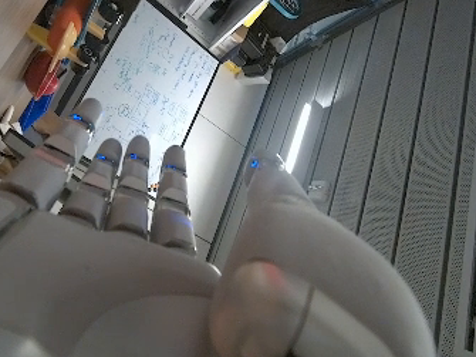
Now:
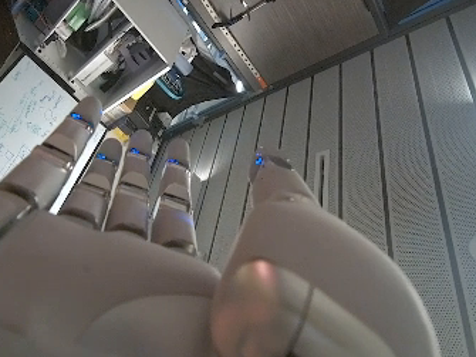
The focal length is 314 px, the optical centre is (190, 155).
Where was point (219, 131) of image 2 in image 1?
[343, 51]
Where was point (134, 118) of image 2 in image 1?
[246, 48]
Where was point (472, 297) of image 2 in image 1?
out of view
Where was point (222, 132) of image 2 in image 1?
[347, 53]
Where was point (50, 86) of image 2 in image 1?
[165, 24]
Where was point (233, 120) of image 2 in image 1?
[362, 35]
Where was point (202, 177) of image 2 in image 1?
[324, 103]
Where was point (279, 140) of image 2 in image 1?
[427, 51]
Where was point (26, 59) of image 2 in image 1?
[142, 1]
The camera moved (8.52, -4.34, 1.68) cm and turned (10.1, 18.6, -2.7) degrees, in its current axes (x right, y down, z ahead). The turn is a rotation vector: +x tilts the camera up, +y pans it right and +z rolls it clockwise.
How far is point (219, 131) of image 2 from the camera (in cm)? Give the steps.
Match in image 1: (343, 51)
Lens distortion: small, but non-square pixels can throw off triangulation
Depth by eye ≈ 243.0 cm
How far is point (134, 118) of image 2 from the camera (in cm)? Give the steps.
Match in image 1: (246, 48)
Lens distortion: small, but non-square pixels can throw off triangulation
Depth by eye ≈ 234.1 cm
